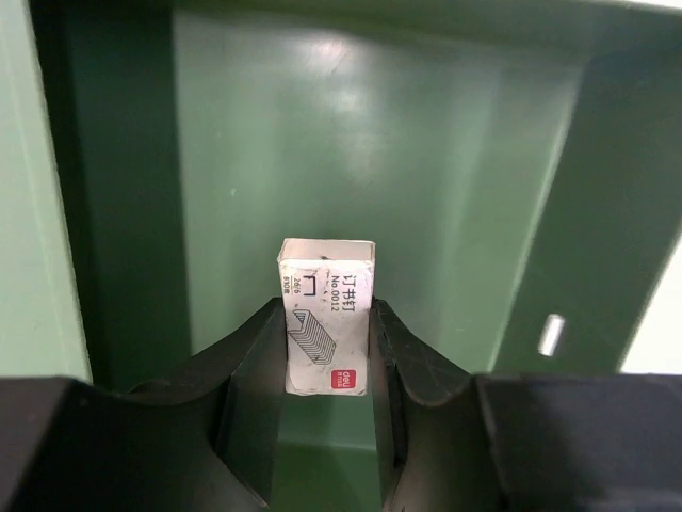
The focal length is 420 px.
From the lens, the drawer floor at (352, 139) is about 6 inches away.
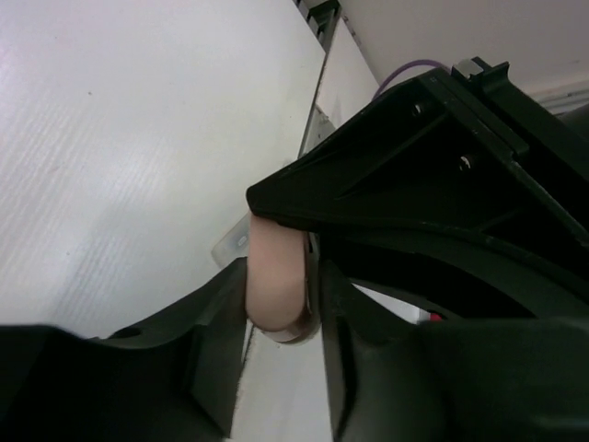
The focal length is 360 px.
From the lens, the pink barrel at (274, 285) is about 5 inches away.
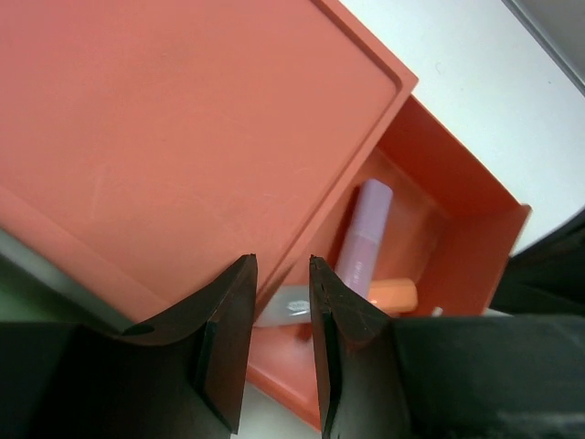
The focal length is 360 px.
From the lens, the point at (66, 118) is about 5 inches away.
